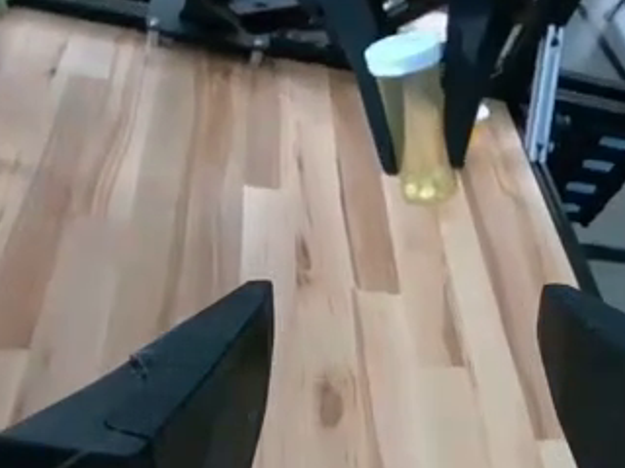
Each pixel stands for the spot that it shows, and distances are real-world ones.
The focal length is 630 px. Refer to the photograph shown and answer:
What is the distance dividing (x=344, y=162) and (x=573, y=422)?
52.7cm

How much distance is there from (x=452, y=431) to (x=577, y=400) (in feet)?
1.27

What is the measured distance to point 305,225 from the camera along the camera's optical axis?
0.55 meters

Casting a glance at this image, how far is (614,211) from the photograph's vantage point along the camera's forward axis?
2072 millimetres

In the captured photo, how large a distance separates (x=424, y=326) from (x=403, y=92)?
0.990ft

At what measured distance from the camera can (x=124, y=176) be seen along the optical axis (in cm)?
53.3

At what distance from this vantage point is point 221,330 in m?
0.09

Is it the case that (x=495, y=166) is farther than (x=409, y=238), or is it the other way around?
(x=495, y=166)

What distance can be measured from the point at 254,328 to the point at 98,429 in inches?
1.25

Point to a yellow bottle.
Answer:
[415, 121]

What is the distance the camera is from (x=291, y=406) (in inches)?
17.22

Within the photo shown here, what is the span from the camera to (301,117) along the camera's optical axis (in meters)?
0.64

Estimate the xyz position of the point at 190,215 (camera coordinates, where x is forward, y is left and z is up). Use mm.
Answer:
(521, 97, 16)

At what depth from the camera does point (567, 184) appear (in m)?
0.85

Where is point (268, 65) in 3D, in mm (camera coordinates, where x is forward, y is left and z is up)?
(684, 46, 183)

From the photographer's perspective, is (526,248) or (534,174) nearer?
(526,248)

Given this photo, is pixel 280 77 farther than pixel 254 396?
Yes

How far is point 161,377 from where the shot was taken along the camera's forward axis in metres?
0.07
